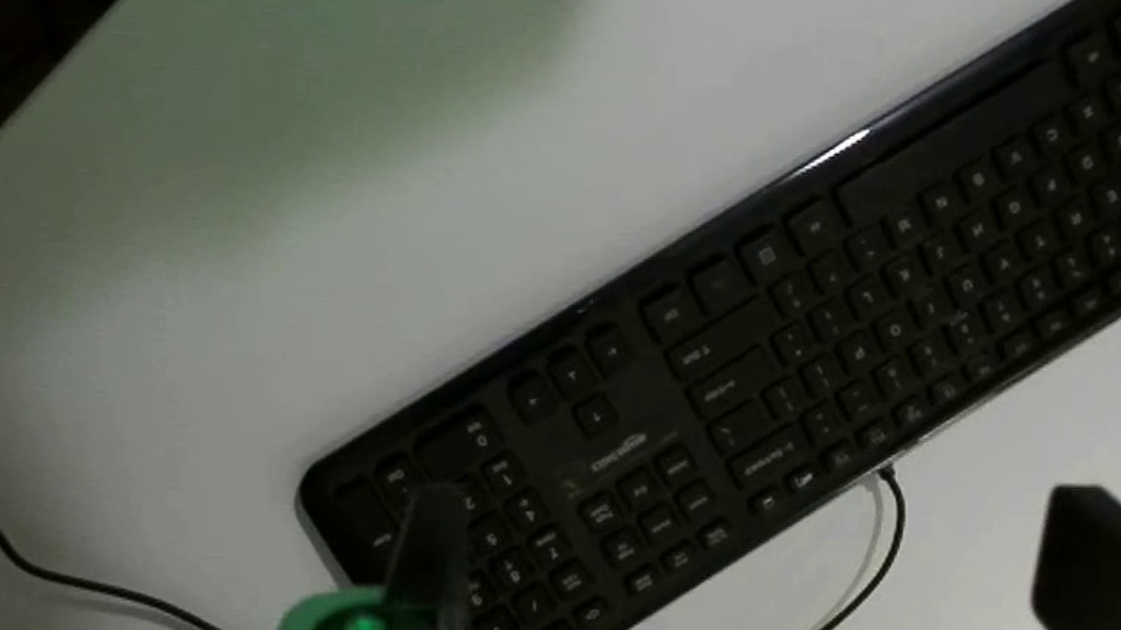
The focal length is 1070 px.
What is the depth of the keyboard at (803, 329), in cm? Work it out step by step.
True span ≈ 13.5 cm
Edge pixels: (729, 209), (886, 462)
Apparent span = √((886 - 729)² + (462 - 209)²) = 298 px
Depth = focal length · true span / apparent span = 1070 · 13.5 / 298 = 48.5 cm
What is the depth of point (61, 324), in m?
0.41
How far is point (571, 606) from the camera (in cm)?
46.2
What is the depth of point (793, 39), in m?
0.44
